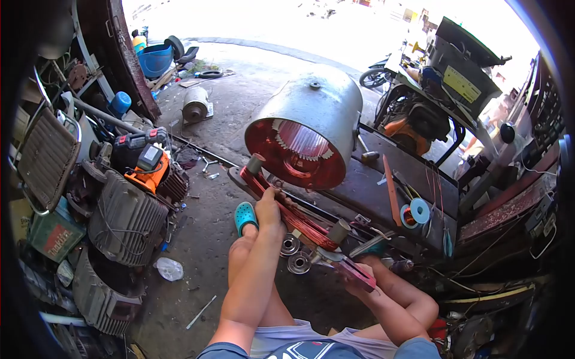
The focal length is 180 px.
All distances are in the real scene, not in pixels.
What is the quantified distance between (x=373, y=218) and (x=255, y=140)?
1.643ft

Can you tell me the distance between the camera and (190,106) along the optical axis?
1.149 metres

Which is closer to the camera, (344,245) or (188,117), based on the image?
(344,245)

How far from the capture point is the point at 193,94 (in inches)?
45.44

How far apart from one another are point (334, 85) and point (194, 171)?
3.207 ft

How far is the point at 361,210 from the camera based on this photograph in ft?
2.111

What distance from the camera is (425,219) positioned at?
1.787ft

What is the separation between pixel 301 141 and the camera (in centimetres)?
65.6

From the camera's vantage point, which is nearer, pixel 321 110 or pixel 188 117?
pixel 321 110

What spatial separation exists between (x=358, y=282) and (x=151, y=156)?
929 mm

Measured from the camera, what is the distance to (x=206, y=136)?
124.0 cm

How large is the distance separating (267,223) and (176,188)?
2.587 ft

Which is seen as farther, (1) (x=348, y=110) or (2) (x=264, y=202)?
(1) (x=348, y=110)

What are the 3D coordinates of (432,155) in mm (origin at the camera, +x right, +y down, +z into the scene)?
(1196, -221, 1212)

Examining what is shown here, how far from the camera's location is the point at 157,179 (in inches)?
28.85

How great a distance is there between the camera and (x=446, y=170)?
115.7 cm

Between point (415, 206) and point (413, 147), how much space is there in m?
0.542

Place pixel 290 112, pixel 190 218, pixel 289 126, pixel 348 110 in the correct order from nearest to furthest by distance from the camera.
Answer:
pixel 290 112 → pixel 348 110 → pixel 289 126 → pixel 190 218

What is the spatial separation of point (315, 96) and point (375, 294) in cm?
55.5

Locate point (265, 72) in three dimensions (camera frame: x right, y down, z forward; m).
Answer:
(-0.343, -1.486, 2.171)

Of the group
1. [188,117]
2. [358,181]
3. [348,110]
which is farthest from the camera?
[188,117]

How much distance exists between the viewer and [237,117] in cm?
135.7

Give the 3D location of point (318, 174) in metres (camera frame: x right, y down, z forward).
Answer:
(0.089, -0.025, 0.604)
